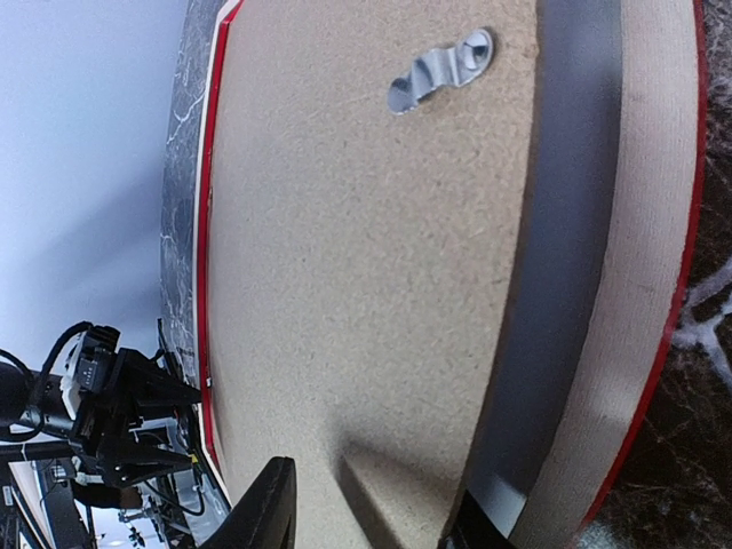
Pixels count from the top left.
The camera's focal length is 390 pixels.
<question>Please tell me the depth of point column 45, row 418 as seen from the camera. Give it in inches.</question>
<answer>Close to 9.9 in.</answer>
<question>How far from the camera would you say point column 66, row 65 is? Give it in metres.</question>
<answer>It's roughly 0.482 m from the lens.</answer>
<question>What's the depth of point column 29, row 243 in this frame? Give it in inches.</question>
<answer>It's about 21.1 in away.</answer>
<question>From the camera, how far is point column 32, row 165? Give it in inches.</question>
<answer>19.8 in, roughly.</answer>
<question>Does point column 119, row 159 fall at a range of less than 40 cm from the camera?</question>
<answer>No.</answer>
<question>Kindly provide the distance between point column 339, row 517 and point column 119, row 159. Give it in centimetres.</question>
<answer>About 69.3 cm, straight-line.</answer>
